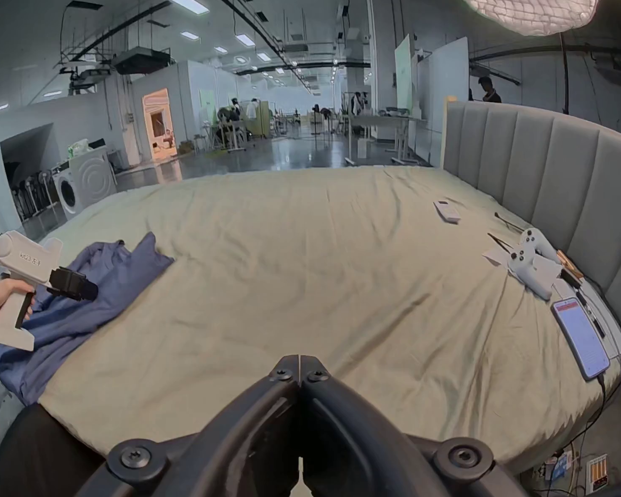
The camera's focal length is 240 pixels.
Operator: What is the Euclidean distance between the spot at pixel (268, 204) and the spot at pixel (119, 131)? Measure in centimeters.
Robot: 789.1 centimeters
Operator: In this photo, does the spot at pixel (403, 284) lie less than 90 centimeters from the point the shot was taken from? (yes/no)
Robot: yes
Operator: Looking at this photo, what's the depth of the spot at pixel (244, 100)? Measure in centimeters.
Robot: 608.8 centimeters
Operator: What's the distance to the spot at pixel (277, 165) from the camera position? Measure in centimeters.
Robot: 361.9 centimeters
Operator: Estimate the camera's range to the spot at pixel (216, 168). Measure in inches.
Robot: 152.6 inches
